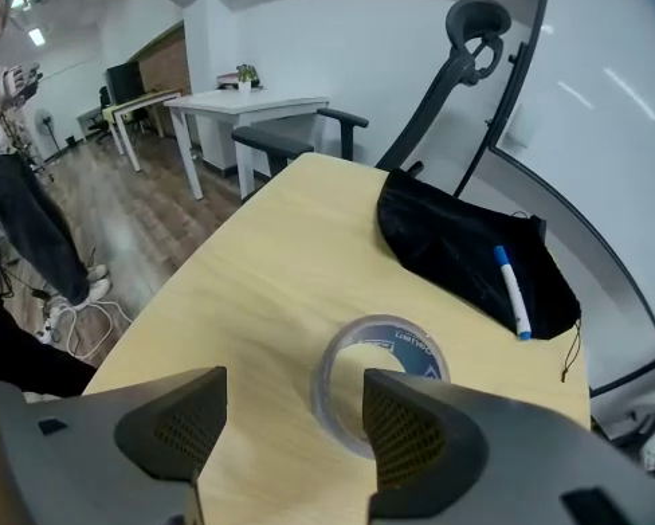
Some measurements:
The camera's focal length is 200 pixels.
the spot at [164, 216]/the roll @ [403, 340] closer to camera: The roll @ [403, 340].
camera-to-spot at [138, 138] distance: 199.5 centimeters.
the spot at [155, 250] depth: 90.9 centimeters.
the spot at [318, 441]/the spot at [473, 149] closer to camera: The spot at [318, 441].
